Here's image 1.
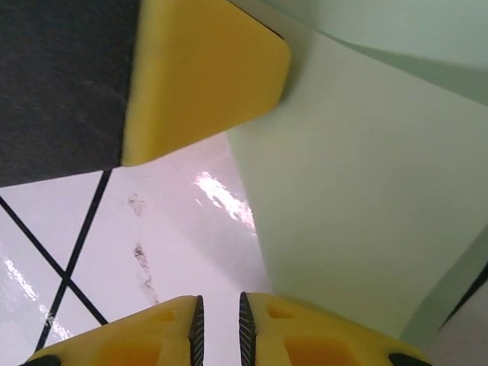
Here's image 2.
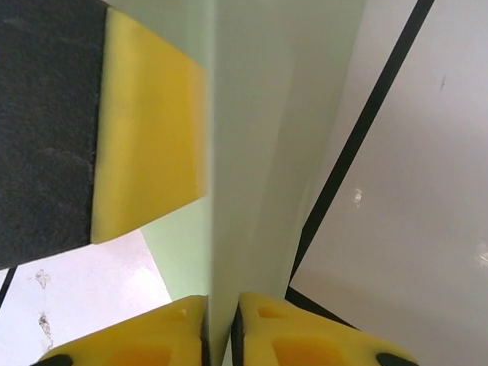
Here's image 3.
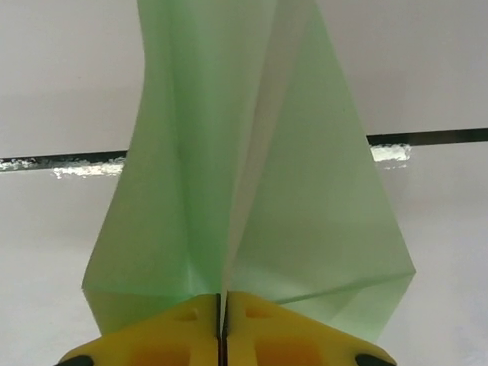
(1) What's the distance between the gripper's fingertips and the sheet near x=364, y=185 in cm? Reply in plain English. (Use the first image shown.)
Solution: Close to 4.5 cm.
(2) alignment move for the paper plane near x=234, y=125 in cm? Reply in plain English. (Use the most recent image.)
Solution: 0.4 cm right and 3.3 cm up to line up with the paper plane near x=234, y=125.
